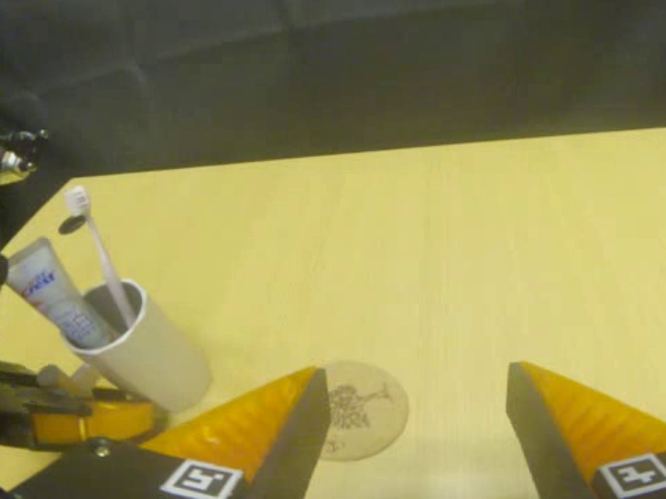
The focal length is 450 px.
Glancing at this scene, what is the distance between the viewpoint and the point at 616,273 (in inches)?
11.95

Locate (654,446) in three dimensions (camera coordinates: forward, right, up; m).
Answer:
(0.078, 0.074, -0.062)

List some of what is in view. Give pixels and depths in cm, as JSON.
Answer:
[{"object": "cup", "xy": [149, 356], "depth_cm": 26.2}, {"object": "desktop", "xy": [568, 269], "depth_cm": 32.5}]

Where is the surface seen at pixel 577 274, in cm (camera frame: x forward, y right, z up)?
(31.7, 19.5, -3.0)

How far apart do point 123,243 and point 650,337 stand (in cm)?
56.7

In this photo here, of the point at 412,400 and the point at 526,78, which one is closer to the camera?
the point at 412,400

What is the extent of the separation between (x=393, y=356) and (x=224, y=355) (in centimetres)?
13.3

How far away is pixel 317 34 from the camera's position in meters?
0.546

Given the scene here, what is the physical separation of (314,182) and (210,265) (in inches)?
7.22

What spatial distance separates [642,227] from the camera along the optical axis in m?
0.332

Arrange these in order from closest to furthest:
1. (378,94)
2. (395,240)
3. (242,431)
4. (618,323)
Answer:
(242,431) → (618,323) → (395,240) → (378,94)

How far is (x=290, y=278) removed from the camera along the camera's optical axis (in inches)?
15.84

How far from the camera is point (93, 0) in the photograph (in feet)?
1.936

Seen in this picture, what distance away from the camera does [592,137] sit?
0.476 meters

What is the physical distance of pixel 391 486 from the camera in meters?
0.226

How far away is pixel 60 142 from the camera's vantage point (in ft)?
2.576

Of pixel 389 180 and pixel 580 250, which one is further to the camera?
pixel 389 180

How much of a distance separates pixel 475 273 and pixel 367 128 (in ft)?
1.185
